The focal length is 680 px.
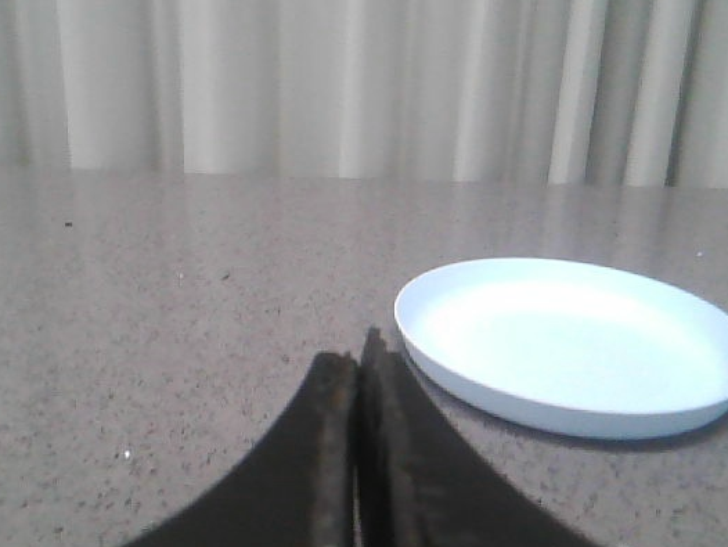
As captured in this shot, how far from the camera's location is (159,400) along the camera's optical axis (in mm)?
315

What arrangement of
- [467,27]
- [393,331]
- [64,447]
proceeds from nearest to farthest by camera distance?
[64,447]
[393,331]
[467,27]

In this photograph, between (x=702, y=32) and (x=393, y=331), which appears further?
(x=702, y=32)

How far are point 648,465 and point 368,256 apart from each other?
0.896ft

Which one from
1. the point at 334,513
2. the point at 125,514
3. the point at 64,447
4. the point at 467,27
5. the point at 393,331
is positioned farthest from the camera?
the point at 467,27

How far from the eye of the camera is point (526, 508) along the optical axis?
2.90 inches

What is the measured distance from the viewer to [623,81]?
748 millimetres

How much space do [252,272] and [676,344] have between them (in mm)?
271

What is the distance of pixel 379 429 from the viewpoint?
96 millimetres

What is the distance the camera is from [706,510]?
0.848 ft

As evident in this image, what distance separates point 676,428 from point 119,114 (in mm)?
655

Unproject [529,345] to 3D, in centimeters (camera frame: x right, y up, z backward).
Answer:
(9.2, -4.0, -38.1)

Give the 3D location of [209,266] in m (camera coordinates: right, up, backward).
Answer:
(-0.110, 0.005, -0.483)

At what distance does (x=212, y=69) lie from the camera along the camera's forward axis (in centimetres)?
72.0

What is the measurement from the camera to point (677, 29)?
2.352 feet

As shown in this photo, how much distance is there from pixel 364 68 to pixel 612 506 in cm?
56.5

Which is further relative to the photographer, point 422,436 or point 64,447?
point 64,447

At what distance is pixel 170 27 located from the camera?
72.7cm

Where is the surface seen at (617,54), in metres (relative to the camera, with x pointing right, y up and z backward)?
(0.278, 0.239, -0.739)

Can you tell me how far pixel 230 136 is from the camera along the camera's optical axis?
2.475 feet

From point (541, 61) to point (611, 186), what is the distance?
0.161 metres

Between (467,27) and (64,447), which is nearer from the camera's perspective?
(64,447)

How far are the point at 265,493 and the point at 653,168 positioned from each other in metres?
0.788
